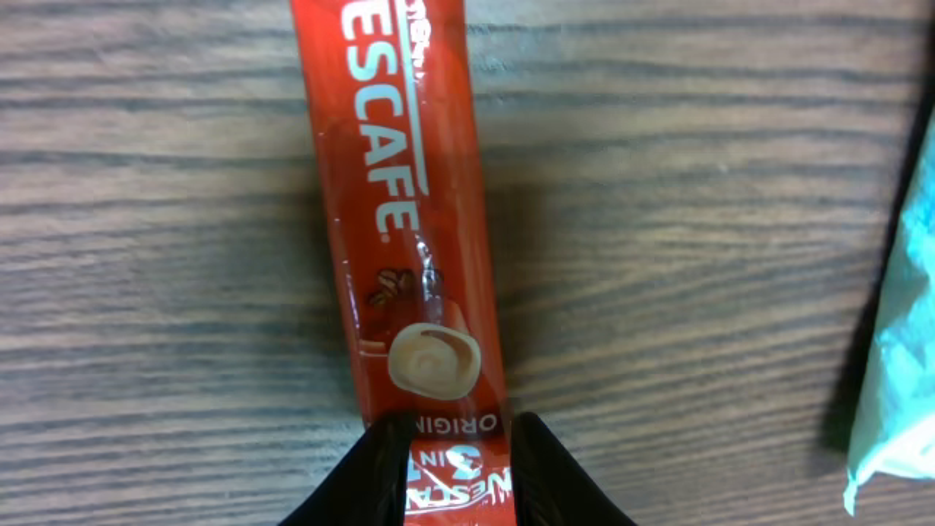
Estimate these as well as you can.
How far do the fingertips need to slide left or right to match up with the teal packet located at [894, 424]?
Right: 88 millimetres
